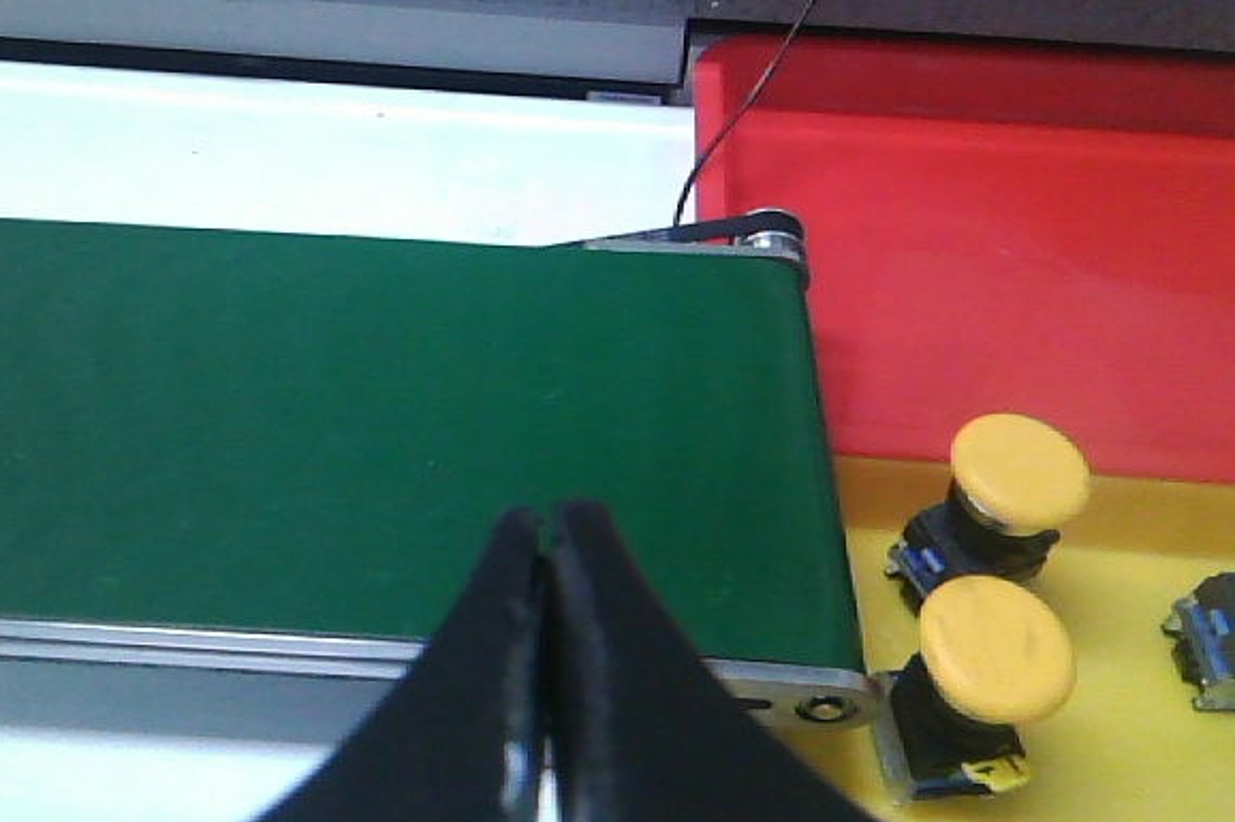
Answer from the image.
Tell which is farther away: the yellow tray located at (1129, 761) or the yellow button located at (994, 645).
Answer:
The yellow tray
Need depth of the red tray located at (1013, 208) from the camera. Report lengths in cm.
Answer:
48.9 centimetres
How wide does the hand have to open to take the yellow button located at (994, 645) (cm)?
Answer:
3.6 centimetres
